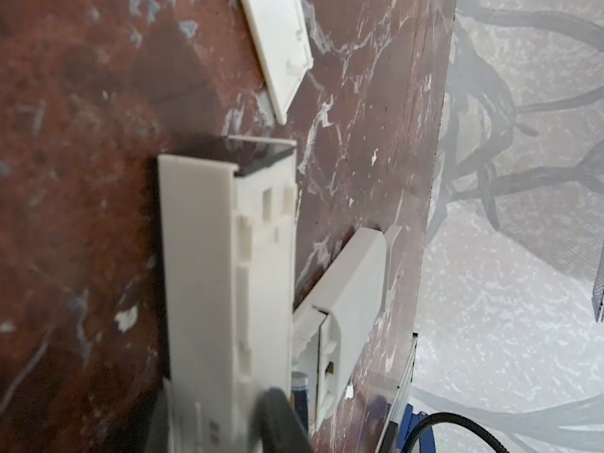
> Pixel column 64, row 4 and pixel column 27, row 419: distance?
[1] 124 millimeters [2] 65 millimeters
[2] 65 millimeters
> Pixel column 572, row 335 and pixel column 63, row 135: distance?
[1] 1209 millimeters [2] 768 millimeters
[2] 768 millimeters
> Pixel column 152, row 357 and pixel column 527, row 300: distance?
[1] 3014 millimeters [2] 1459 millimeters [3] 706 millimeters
[3] 706 millimeters
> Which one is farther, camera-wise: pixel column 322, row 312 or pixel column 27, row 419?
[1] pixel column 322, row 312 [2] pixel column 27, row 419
[1] pixel column 322, row 312
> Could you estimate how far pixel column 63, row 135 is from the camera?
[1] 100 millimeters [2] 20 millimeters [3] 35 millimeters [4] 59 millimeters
[4] 59 millimeters
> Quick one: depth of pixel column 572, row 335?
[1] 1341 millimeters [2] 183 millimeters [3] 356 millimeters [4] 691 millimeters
[4] 691 millimeters
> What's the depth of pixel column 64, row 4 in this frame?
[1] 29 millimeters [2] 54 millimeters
[2] 54 millimeters
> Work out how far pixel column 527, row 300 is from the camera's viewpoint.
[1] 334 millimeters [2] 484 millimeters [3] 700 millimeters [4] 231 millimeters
[3] 700 millimeters
